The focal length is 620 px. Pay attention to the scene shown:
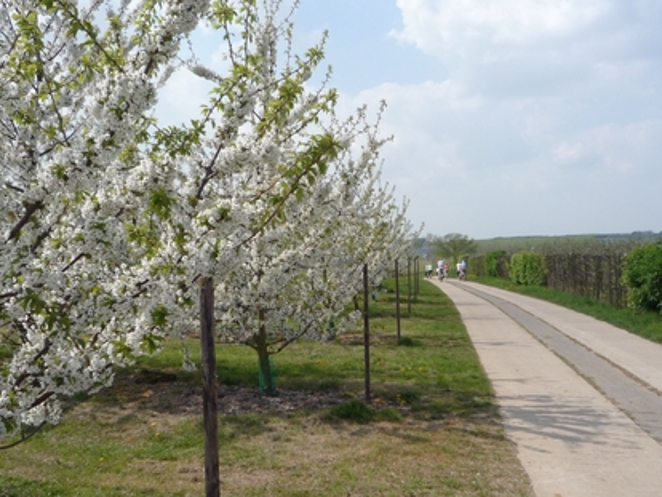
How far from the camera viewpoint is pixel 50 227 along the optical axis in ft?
11.8

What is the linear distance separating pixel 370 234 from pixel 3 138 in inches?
453

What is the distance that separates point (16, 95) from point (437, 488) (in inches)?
183

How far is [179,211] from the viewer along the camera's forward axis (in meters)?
3.79

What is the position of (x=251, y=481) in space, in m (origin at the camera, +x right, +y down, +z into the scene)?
(-0.74, 2.18, 5.83)

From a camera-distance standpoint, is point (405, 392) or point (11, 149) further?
point (405, 392)

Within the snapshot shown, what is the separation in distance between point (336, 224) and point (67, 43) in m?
4.38

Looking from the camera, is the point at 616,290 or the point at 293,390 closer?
the point at 293,390

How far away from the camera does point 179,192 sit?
3.86 m

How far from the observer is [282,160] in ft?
16.7

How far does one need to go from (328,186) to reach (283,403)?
3.26 m

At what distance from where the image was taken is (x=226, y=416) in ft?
26.4

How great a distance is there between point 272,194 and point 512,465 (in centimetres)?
363

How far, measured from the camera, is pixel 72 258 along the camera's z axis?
342 centimetres

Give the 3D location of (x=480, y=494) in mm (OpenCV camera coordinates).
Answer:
(1320, 2177, 5544)

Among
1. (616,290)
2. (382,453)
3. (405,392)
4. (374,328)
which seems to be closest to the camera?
(382,453)

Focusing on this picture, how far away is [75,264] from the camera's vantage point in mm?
3591

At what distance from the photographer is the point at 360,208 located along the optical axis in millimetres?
13016

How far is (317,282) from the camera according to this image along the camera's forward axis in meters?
9.54

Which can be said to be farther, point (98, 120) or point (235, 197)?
point (235, 197)

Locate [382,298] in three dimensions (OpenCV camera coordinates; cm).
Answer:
(220, 210, 2650)

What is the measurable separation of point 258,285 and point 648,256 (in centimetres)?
1322

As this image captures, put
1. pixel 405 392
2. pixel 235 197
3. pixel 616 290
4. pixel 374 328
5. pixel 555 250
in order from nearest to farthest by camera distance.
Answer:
pixel 235 197 → pixel 405 392 → pixel 374 328 → pixel 616 290 → pixel 555 250
